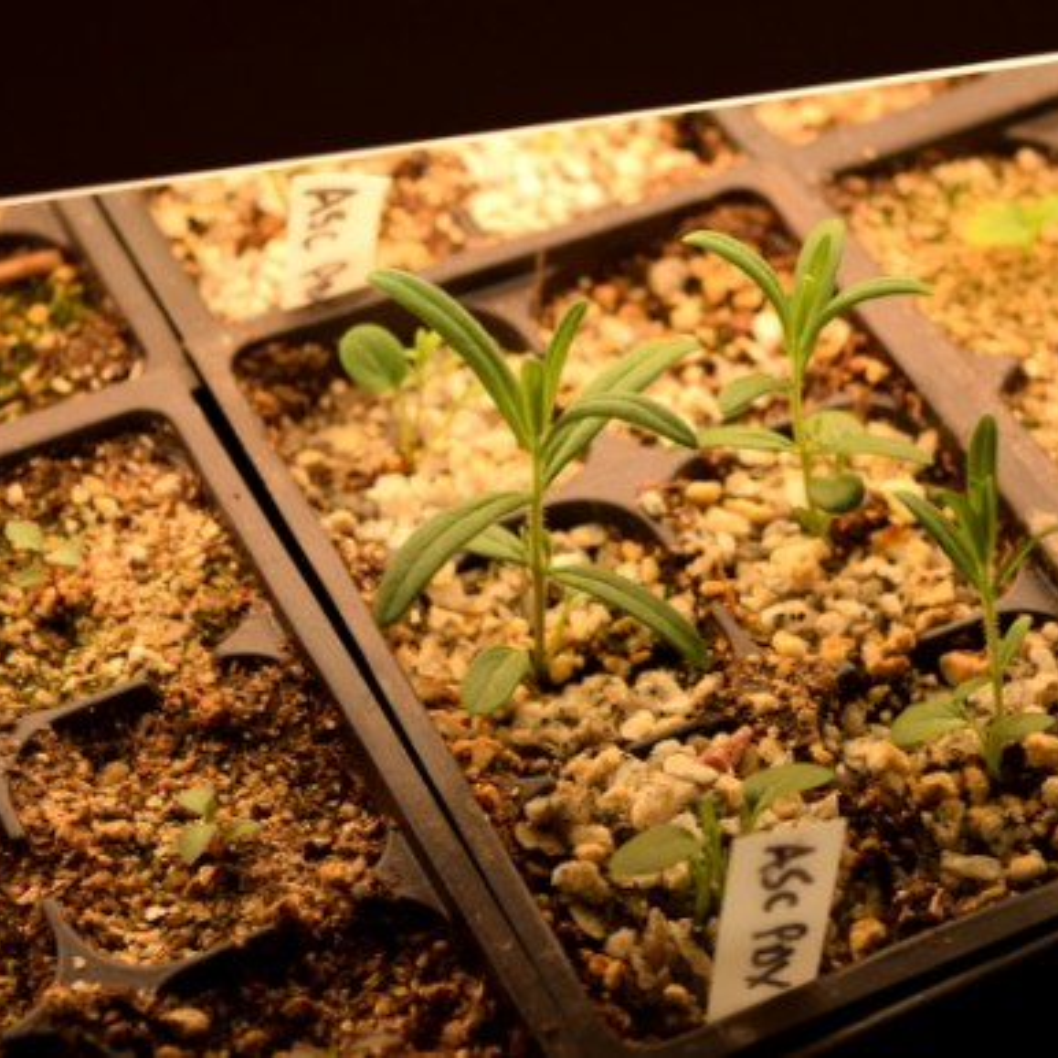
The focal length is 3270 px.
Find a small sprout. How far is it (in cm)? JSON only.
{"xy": [546, 461], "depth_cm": 56.1}
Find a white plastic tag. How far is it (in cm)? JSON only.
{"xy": [774, 914], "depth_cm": 52.2}
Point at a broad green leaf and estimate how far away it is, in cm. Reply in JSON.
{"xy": [459, 338], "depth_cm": 55.6}
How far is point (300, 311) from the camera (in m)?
0.629
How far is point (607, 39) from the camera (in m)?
0.476
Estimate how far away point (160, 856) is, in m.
0.557
